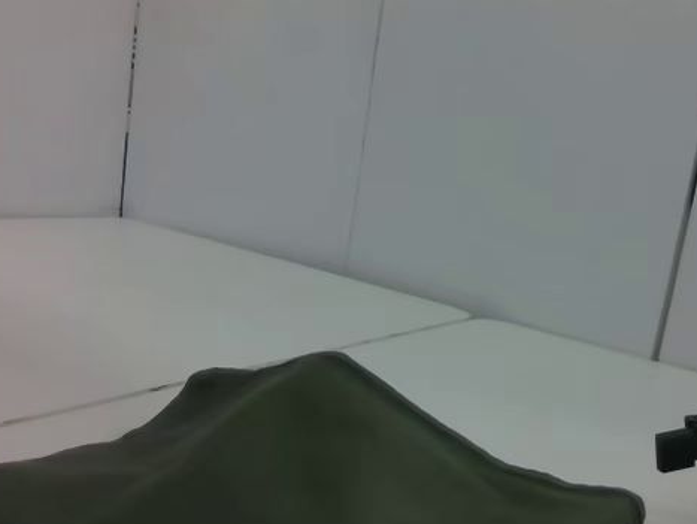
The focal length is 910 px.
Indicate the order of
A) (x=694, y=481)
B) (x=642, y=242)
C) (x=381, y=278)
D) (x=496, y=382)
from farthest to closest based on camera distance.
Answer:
(x=381, y=278) → (x=642, y=242) → (x=496, y=382) → (x=694, y=481)

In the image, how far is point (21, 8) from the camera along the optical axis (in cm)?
109.9

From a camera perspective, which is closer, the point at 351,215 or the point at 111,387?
the point at 111,387

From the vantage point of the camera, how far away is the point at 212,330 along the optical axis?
30.30 inches

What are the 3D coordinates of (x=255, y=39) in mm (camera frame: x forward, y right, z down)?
(1137, -114, -275)

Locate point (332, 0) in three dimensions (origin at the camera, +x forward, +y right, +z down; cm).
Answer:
(107.4, -1.9, -30.5)

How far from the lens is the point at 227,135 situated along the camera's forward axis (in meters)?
1.18

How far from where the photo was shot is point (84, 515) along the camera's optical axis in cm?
41.3

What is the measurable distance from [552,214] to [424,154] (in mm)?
165

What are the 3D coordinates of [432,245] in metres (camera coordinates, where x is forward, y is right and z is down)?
(1.029, 0.095, -0.019)

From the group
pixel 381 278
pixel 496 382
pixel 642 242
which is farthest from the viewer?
pixel 381 278

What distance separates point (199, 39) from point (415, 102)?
32.8 centimetres

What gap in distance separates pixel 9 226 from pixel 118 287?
29.5 centimetres

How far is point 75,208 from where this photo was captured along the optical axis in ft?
4.00

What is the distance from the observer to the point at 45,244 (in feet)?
3.36

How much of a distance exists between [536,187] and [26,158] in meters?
0.63

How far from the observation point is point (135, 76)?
1.24 m

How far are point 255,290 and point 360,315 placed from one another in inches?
4.73

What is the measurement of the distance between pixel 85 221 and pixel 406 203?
0.44 m

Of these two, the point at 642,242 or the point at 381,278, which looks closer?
the point at 642,242

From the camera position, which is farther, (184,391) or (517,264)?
(517,264)

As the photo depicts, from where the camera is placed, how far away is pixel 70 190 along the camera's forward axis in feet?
3.97

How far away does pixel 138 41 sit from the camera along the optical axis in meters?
1.24
